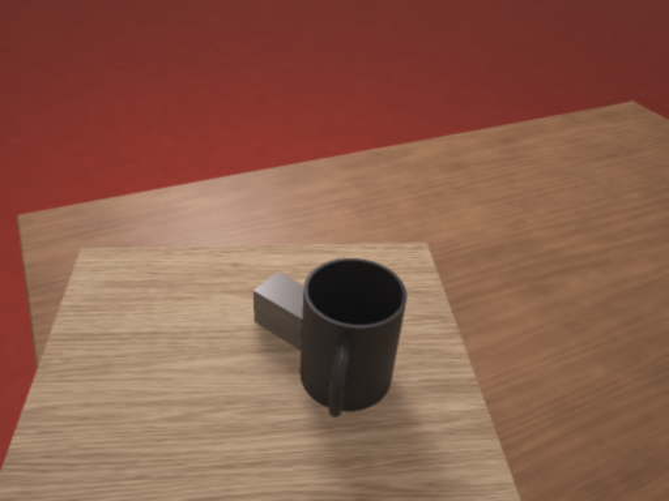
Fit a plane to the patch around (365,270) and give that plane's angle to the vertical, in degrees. 0 deg
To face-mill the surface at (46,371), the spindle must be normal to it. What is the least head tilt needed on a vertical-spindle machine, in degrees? 0 deg
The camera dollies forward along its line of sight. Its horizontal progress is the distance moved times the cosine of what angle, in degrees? 38 deg
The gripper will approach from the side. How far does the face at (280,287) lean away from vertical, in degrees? 90 deg
